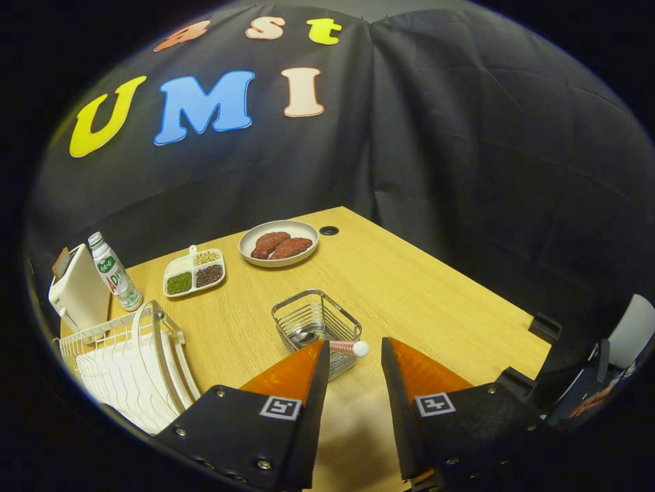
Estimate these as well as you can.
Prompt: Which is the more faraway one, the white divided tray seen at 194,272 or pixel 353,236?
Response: pixel 353,236

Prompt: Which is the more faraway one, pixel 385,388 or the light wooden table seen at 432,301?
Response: light wooden table seen at 432,301

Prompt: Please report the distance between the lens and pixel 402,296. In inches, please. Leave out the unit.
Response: 13.9

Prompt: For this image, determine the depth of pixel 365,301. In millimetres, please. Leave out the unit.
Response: 350

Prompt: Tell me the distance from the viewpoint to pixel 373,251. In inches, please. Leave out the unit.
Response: 19.4

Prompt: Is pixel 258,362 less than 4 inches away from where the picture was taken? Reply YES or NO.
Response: NO

